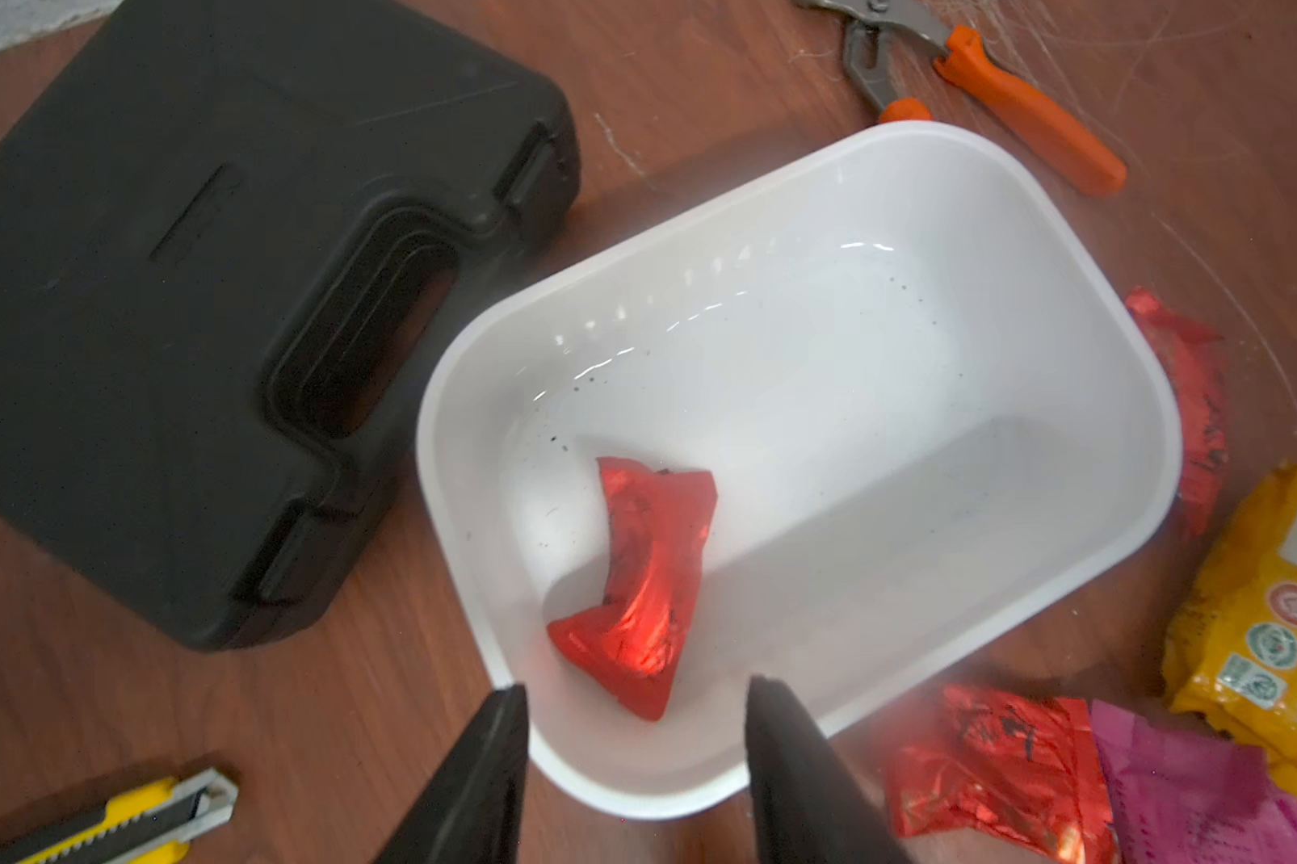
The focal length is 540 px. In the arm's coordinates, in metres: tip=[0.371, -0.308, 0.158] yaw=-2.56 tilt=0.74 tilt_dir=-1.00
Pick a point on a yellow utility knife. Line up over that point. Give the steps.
Yellow utility knife: at (128, 816)
Where the gripper would land: (639, 622)
Gap right in the image ≈ -0.196 m
Gap up in the image ≈ -0.069 m
Image right, in the arm's axes = (cos(yaw), sin(yaw)) = (cos(-2.56), sin(-2.56)) = (-0.836, -0.549)
Image up, in the arm's axes = (-sin(yaw), cos(yaw)) = (0.549, -0.836)
Move = gap right * image right + gap up * image up = -0.196 * (-0.836, -0.549) + (-0.069) * (0.549, -0.836) = (0.126, 0.165) m
New position = tip + move = (0.371, -0.308) + (0.126, 0.165) = (0.497, -0.143) m
Length of the move = sqrt(0.126^2 + 0.165^2) = 0.208 m
Lined up already (within 0.02 m)? 0.208 >= 0.02, so no
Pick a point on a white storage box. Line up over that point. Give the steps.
White storage box: at (929, 417)
Where the gripper would land: (639, 622)
Gap right in the image ≈ 0.135 m
Gap up in the image ≈ 0.079 m
Image right, in the arm's axes = (cos(yaw), sin(yaw)) = (cos(-2.56), sin(-2.56)) = (-0.836, -0.549)
Image up, in the arm's axes = (-sin(yaw), cos(yaw)) = (0.549, -0.836)
Move = gap right * image right + gap up * image up = 0.135 * (-0.836, -0.549) + 0.079 * (0.549, -0.836) = (-0.069, -0.140) m
New position = tip + move = (0.371, -0.308) + (-0.069, -0.140) = (0.302, -0.448) m
Length of the move = sqrt((-0.069)^2 + (-0.140)^2) = 0.156 m
Lined up already (within 0.02 m)? 0.156 >= 0.02, so no
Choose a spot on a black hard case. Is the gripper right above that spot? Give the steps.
Black hard case: at (196, 274)
Where the gripper would land: (639, 622)
Gap right in the image ≈ -0.164 m
Gap up in the image ≈ 0.116 m
Image right, in the arm's axes = (cos(yaw), sin(yaw)) = (cos(-2.56), sin(-2.56)) = (-0.836, -0.549)
Image up, in the arm's axes = (-sin(yaw), cos(yaw)) = (0.549, -0.836)
Move = gap right * image right + gap up * image up = -0.164 * (-0.836, -0.549) + 0.116 * (0.549, -0.836) = (0.201, -0.007) m
New position = tip + move = (0.371, -0.308) + (0.201, -0.007) = (0.572, -0.315) m
Length of the move = sqrt(0.201^2 + (-0.007)^2) = 0.201 m
Lined up (within 0.02 m)? 0.201 >= 0.02, so no
